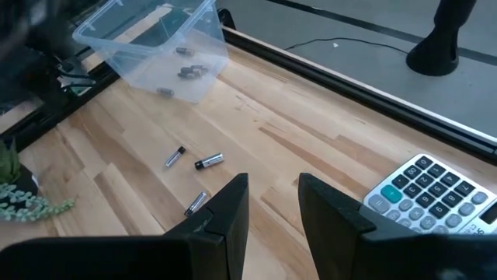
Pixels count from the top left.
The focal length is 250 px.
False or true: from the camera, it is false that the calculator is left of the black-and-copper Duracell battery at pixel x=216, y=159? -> true
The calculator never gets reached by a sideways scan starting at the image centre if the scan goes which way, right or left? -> left
